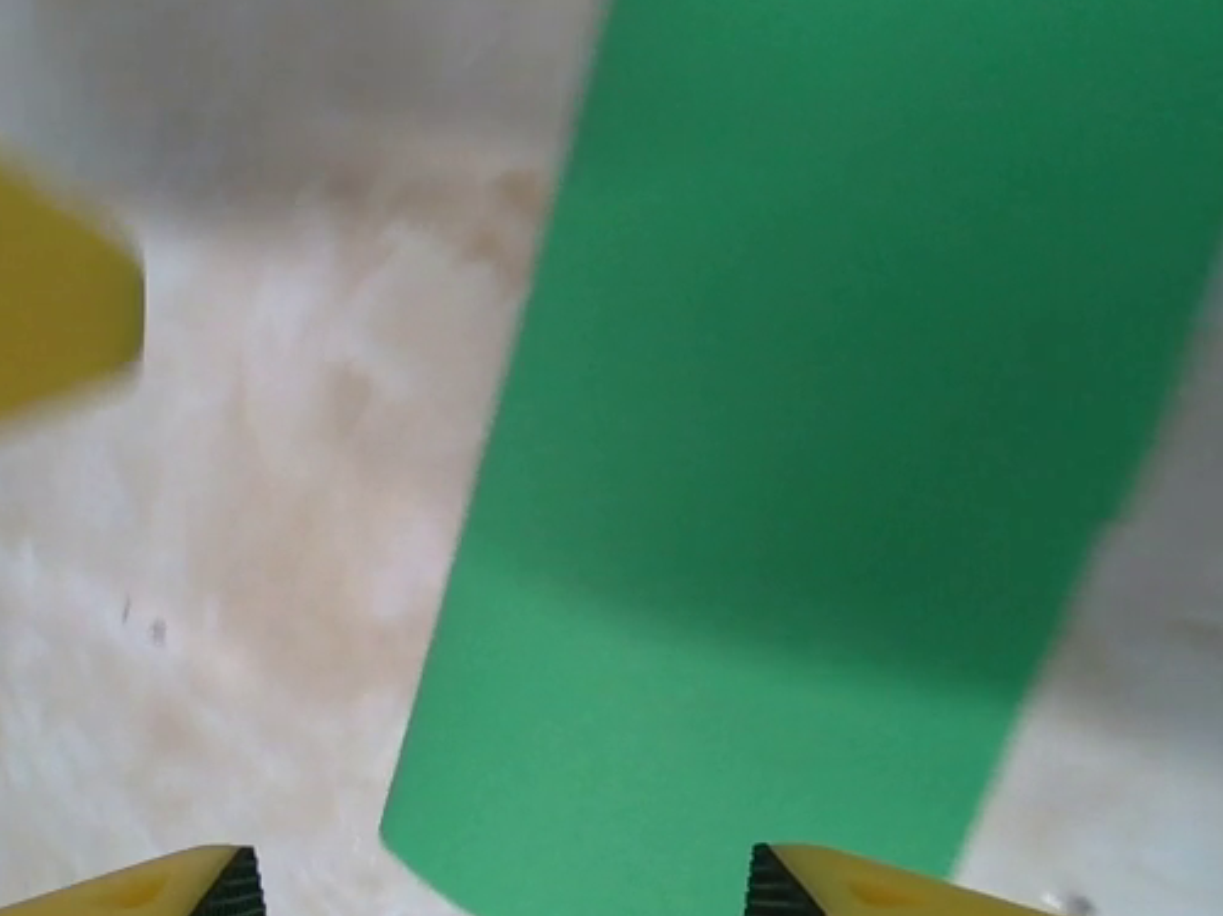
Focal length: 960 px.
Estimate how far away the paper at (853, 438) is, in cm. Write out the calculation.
True size ≈ 9.4 cm
Edge pixels: (519, 341), (1112, 514)
Size in pixels = sqrt((1112 - 519)^2 + (514 - 341)^2) = 618 px
Distance = focal length * true size / size in pixels = 960 * 9.4 / 618 = 14.6 cm
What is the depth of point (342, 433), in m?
0.186
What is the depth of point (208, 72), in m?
0.196
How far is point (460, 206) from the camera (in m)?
0.172
